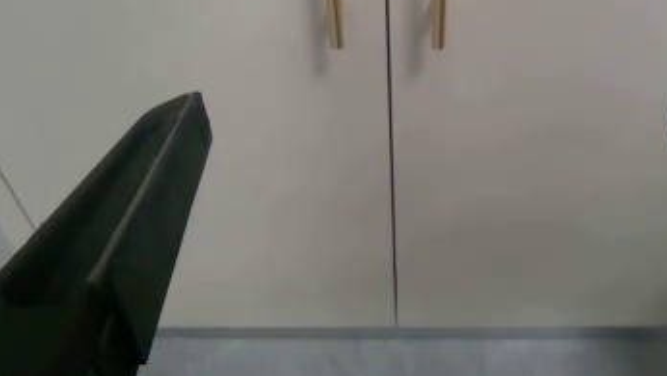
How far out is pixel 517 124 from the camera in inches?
21.26

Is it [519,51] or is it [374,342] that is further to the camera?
[374,342]

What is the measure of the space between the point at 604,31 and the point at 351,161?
0.245 metres

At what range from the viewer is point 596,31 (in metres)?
0.466

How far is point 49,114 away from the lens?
562 millimetres

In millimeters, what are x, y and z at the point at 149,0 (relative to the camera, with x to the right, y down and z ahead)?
(-137, -140, 473)

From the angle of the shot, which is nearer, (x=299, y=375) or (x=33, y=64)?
(x=33, y=64)

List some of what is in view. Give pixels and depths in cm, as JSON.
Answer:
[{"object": "cabinet doors", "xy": [390, 74], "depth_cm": 50.7}]

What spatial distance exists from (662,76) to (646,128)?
58mm

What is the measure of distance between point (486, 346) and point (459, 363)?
47 mm

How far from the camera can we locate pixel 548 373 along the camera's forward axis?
0.828 meters

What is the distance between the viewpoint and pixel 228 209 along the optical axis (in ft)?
2.092

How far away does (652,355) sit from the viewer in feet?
2.712

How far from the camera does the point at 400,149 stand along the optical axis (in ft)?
1.858

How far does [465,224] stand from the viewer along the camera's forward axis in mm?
641

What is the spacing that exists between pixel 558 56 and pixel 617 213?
220 mm

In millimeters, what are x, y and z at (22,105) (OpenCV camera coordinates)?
(-265, -72, 557)

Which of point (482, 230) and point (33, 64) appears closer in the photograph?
point (33, 64)
